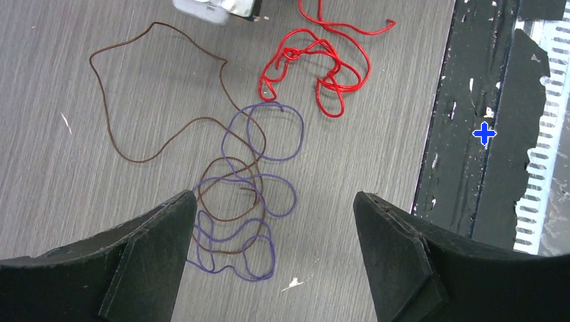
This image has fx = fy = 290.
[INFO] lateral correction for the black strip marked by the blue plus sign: right 20.8 cm
